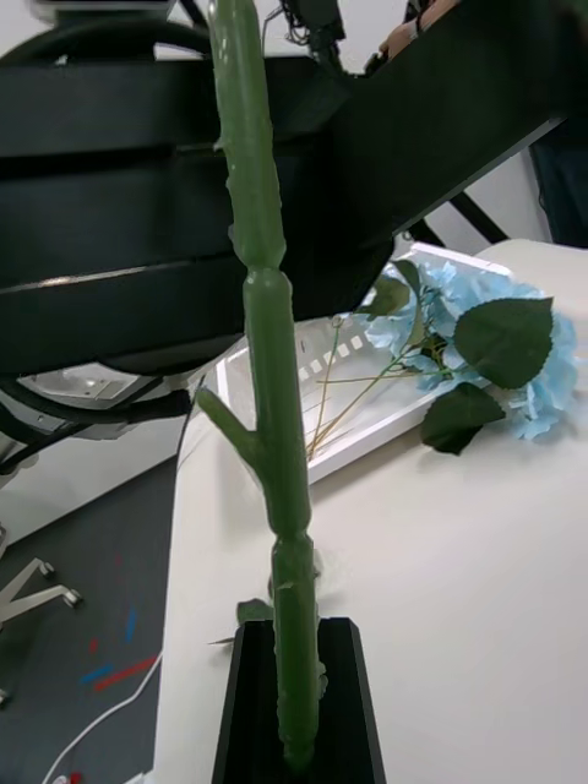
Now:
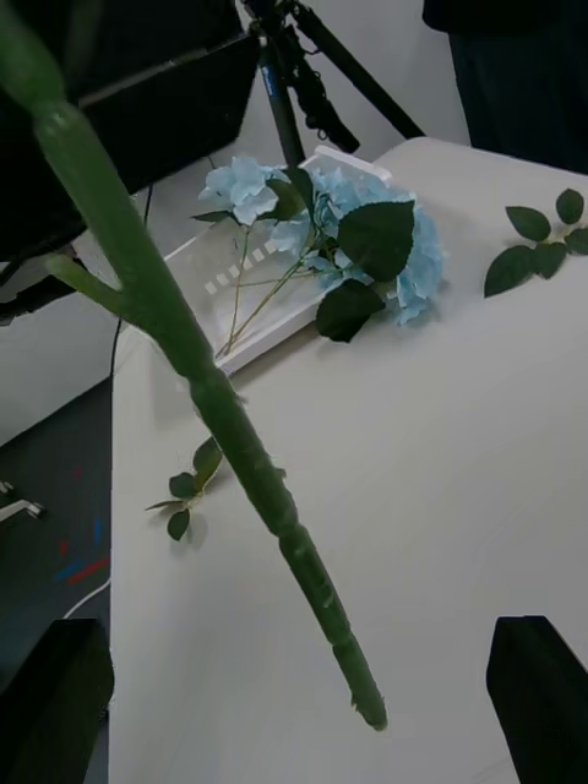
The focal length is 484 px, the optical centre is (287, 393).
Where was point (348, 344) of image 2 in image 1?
[457, 457]
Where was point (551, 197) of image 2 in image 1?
out of view
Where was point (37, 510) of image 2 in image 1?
[73, 598]
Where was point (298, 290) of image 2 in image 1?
[390, 391]
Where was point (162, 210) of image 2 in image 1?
hidden
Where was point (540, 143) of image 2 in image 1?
out of view
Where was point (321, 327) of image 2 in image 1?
[426, 435]
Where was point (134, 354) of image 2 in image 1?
[201, 447]
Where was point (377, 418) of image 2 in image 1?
[511, 557]
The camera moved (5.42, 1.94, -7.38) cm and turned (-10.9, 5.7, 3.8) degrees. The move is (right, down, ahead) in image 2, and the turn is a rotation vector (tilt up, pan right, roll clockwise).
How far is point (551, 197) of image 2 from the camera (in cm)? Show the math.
Match in image 1: out of view, so can't triangulate
Depth ≈ 59.7 cm
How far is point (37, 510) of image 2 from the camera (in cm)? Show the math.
Match in image 1: (73, 598)
Lens distortion: small
Without the rotation = (73, 598) rotated by (10.9, -5.7, -3.8) degrees = (40, 518)
Shift in y = 518 − 510 = 8 px, too small to triangulate
Depth ≈ 205.4 cm
